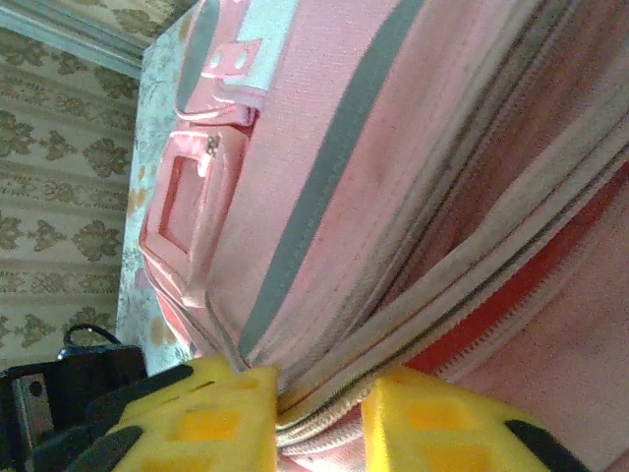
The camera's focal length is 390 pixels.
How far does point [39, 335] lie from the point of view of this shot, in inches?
Somewhere near 22.5 in.
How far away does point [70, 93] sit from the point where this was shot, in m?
0.613 m or so.
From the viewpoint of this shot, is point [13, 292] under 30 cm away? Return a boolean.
False
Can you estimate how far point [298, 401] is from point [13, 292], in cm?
I'd say 63.7 cm.
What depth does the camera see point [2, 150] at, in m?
0.549 m, roughly.
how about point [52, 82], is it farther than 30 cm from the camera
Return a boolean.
True
